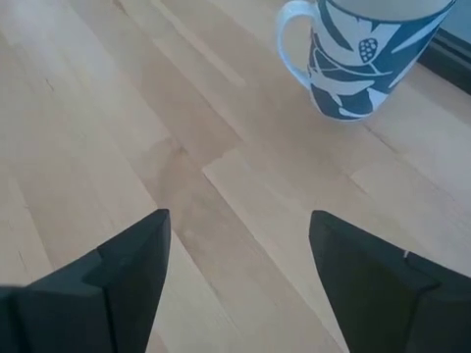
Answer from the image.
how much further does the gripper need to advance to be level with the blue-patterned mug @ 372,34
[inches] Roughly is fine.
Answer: 5 inches
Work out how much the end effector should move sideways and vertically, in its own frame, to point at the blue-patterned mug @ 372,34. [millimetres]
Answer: 91 millimetres right, 70 millimetres up
